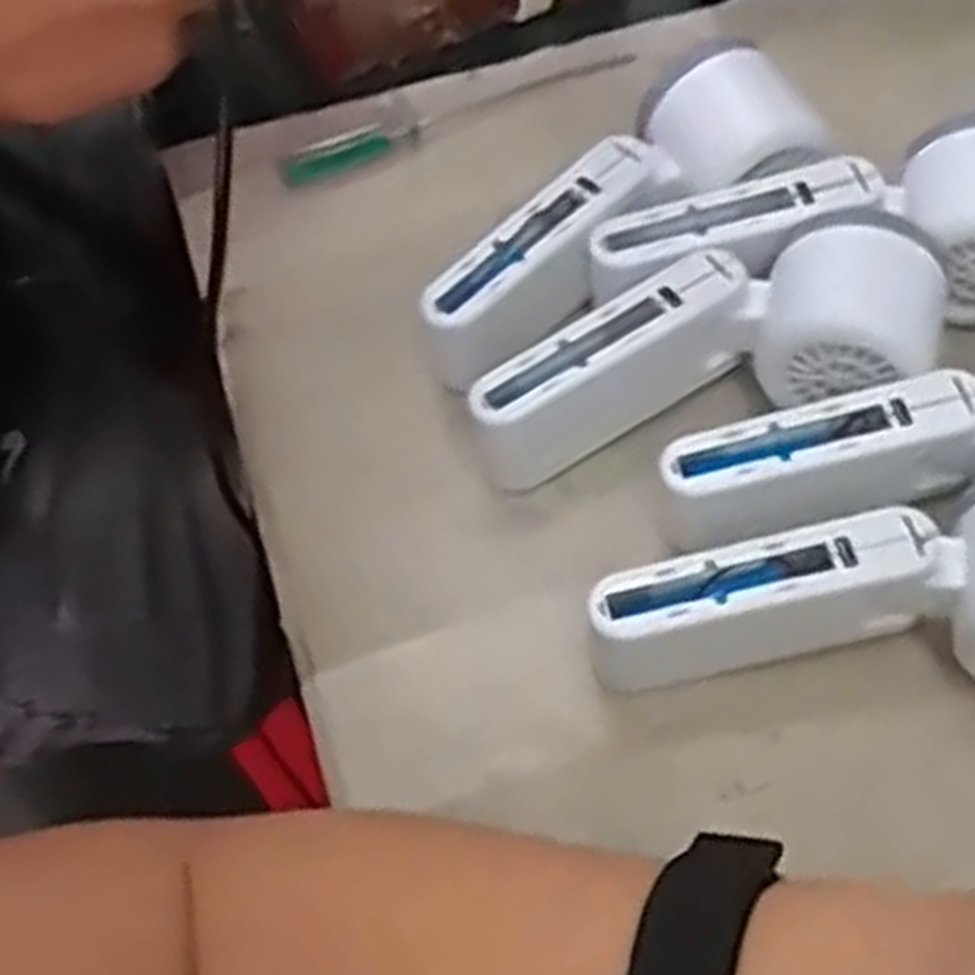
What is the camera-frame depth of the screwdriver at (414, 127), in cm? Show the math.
Edge pixels: (285, 186), (631, 53)
Real size across the line of sight ≈ 15.0 cm
Apparent size = √((631 - 285)² + (186 - 53)²) = 371 px
Focal length ≈ 1320 px
Distance from the camera = focal length × real size / apparent size = 1320 × 15.0 / 371 = 53.4 cm
